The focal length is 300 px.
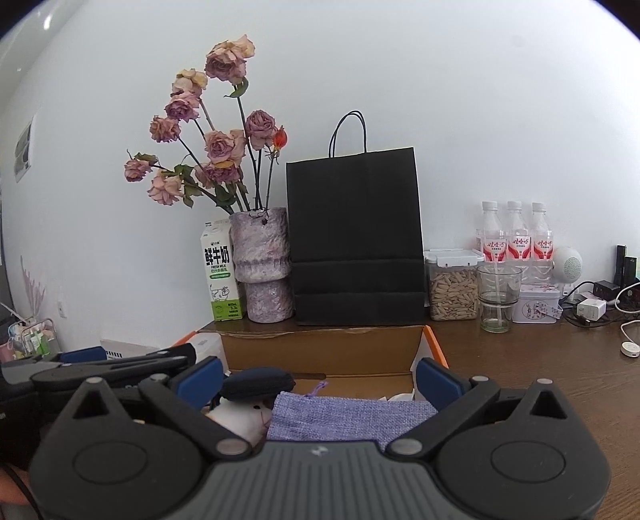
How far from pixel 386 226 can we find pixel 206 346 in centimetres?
36.6

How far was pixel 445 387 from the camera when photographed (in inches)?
4.00

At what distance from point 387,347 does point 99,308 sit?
46.22 inches

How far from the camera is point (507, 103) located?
0.476 meters

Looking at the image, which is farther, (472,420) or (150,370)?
(150,370)

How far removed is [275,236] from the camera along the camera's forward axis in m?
0.596

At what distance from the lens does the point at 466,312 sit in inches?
20.78

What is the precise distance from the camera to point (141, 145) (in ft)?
2.416

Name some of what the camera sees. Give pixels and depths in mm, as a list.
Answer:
- cardboard box (320, 348): 391 mm

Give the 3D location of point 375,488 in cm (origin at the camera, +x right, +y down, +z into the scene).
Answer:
(1.0, 3.5, 4.3)

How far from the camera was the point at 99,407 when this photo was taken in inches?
2.67

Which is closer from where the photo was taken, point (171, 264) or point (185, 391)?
point (185, 391)

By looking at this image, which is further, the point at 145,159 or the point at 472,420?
the point at 145,159

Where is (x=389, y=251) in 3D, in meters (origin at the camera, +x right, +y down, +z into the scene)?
(0.125, -0.068, 0.532)

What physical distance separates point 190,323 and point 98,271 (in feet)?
1.681

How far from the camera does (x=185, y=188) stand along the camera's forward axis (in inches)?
21.53

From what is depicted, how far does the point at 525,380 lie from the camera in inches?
12.18

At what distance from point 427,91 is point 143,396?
0.708 m
